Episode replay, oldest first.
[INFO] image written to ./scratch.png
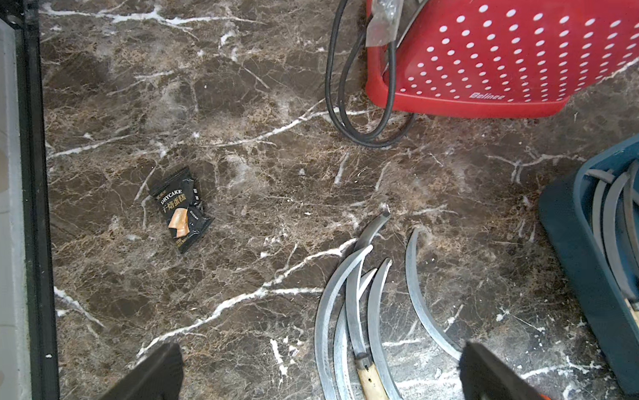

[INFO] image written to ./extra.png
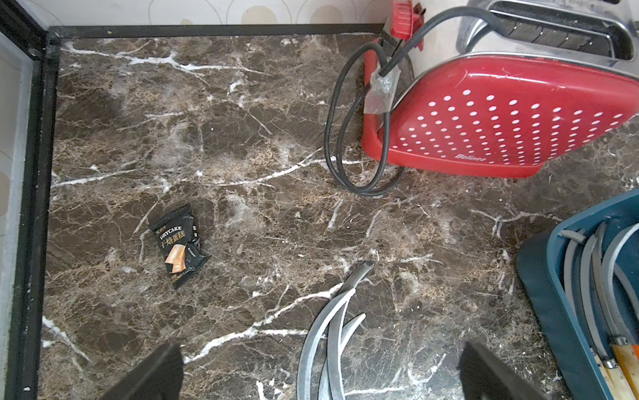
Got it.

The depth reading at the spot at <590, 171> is 464 millimetres.
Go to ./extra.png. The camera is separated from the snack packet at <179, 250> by 329 millimetres.
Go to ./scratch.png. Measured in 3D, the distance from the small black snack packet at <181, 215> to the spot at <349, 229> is 195 millimetres.
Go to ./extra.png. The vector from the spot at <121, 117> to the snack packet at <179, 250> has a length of 194 millimetres.
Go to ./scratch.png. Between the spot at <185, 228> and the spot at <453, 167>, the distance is 342 millimetres.
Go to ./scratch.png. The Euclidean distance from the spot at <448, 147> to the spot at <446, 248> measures 128 millimetres.
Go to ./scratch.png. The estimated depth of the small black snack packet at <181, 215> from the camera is 318 millimetres.
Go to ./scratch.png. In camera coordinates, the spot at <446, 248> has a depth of 360 millimetres.
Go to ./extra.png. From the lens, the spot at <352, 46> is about 457 millimetres away.
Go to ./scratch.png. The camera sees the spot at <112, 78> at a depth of 359 millimetres.
